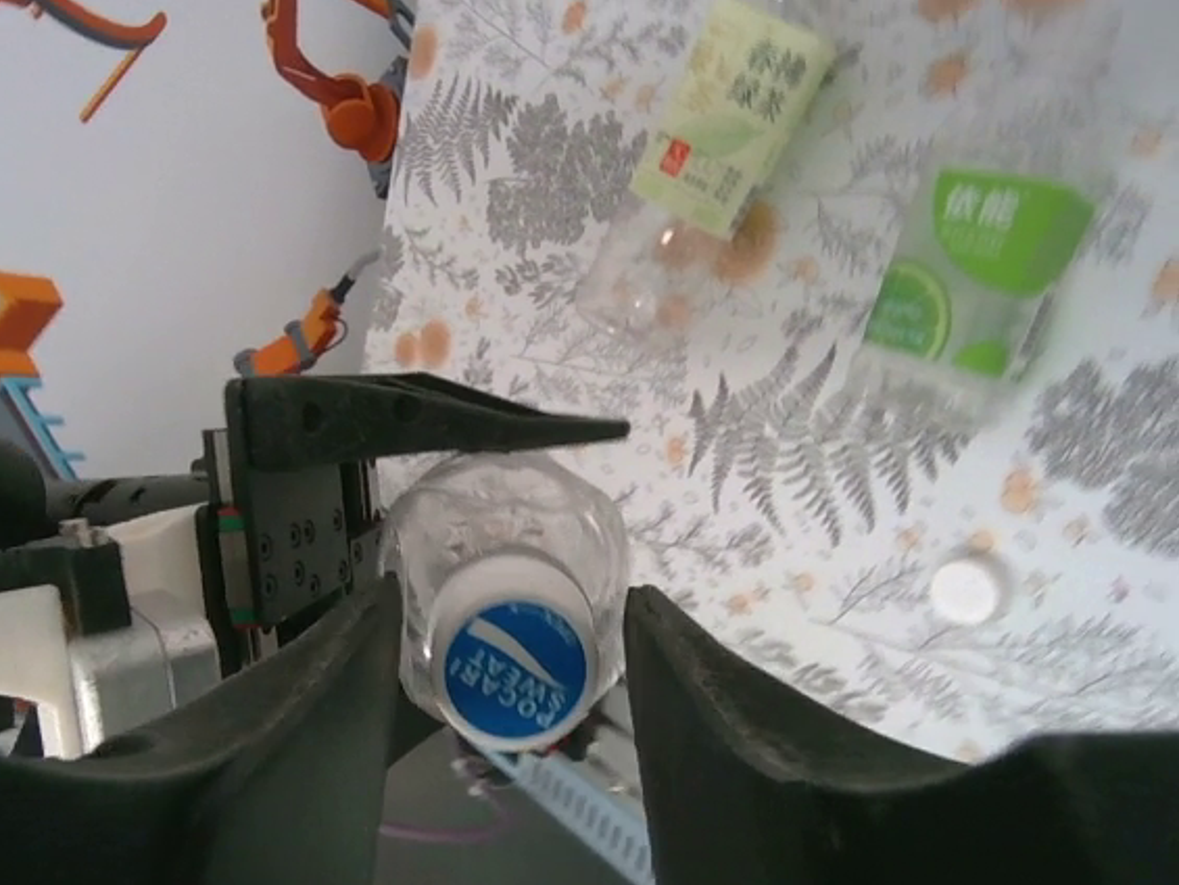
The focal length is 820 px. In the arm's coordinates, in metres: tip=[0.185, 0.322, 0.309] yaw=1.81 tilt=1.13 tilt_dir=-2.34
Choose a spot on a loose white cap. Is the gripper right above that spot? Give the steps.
Loose white cap: at (965, 591)
Where the gripper would land: (512, 596)
Error right in the image ≈ -0.029 m, after correcting for the viewing angle (in raw pixels, the point is right of the landing spot)
Error up in the image ≈ -0.024 m
Image right, in the arm's axes = (cos(yaw), sin(yaw)) = (cos(1.81), sin(1.81)) = (-0.237, 0.972)
Image up, in the arm's axes = (-sin(yaw), cos(yaw)) = (-0.972, -0.237)
Move = error right × image right + error up × image up = -0.029 × (-0.237, 0.972) + (-0.024) × (-0.972, -0.237) = (0.030, -0.023) m
Target = tip + move = (0.185, 0.322) + (0.030, -0.023) = (0.215, 0.299) m
Length of the move = √(0.030² + (-0.023)²) = 0.038 m
Lined up (within 0.02 m)? 0.038 ≥ 0.02, so no
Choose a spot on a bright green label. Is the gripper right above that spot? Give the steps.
Bright green label: at (977, 276)
Where the gripper would land: (512, 596)
Error right in the image ≈ -0.007 m, after correcting for the viewing angle (in raw pixels, the point is right of the landing spot)
Error up in the image ≈ 0.103 m
Image right, in the arm's axes = (cos(yaw), sin(yaw)) = (cos(1.81), sin(1.81)) = (-0.237, 0.972)
Image up, in the arm's axes = (-sin(yaw), cos(yaw)) = (-0.972, -0.237)
Move = error right × image right + error up × image up = -0.007 × (-0.237, 0.972) + 0.103 × (-0.972, -0.237) = (-0.098, -0.031) m
Target = tip + move = (0.185, 0.322) + (-0.098, -0.031) = (0.087, 0.291) m
Length of the move = √((-0.098)² + (-0.031)²) = 0.103 m
Lined up (within 0.02 m)? 0.103 ≥ 0.02, so no
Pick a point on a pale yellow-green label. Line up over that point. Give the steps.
Pale yellow-green label: at (737, 86)
Where the gripper would land: (512, 596)
Error right in the image ≈ -0.113 m, after correcting for the viewing angle (in raw pixels, the point is right of the landing spot)
Error up in the image ≈ 0.215 m
Image right, in the arm's axes = (cos(yaw), sin(yaw)) = (cos(1.81), sin(1.81)) = (-0.237, 0.972)
Image up, in the arm's axes = (-sin(yaw), cos(yaw)) = (-0.972, -0.237)
Move = error right × image right + error up × image up = -0.113 × (-0.237, 0.972) + 0.215 × (-0.972, -0.237) = (-0.182, -0.161) m
Target = tip + move = (0.185, 0.322) + (-0.182, -0.161) = (0.003, 0.161) m
Length of the move = √((-0.182)² + (-0.161)²) = 0.243 m
Lined up to begin with (within 0.02 m)? 0.243 ≥ 0.02, so no
